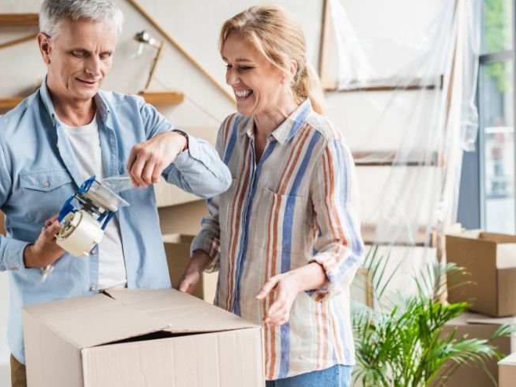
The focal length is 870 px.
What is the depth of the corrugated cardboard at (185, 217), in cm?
409.0
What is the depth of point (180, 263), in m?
3.184
